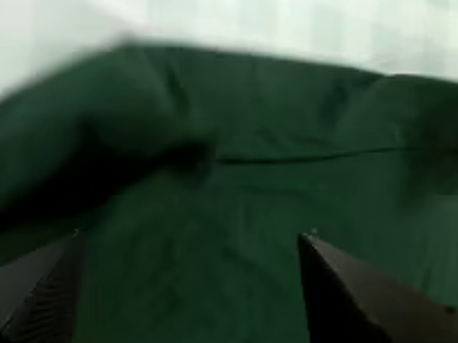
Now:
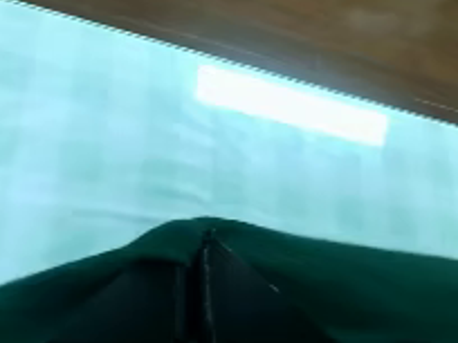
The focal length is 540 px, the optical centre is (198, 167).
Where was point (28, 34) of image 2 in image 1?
out of view
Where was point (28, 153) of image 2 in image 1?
out of view
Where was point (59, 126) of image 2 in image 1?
out of view
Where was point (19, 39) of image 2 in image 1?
out of view
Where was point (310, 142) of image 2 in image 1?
[285, 17]
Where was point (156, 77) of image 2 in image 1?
out of view
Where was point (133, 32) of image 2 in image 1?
out of view
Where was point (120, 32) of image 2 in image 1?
out of view
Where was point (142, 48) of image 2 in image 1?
out of view
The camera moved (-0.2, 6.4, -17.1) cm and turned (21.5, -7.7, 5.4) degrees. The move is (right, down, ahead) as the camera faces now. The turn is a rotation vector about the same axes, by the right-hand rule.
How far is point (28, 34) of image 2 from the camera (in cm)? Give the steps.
In image 1: out of view, so can't triangulate
Depth ≈ 51.1 cm
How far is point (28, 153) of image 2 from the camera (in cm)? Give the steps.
In image 1: out of view, so can't triangulate
Depth ≈ 47.1 cm
